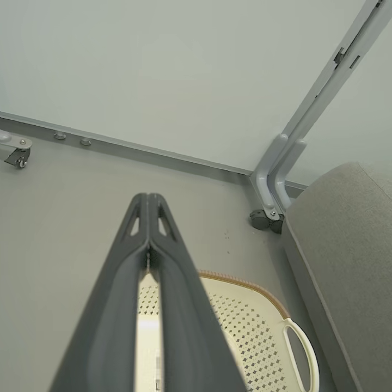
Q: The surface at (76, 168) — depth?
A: 75.2 centimeters
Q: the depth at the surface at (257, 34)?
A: 66.9 centimeters
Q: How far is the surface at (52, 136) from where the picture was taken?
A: 81.0 centimeters
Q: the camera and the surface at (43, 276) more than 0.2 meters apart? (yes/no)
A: yes
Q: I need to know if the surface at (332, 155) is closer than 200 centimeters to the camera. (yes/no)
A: yes
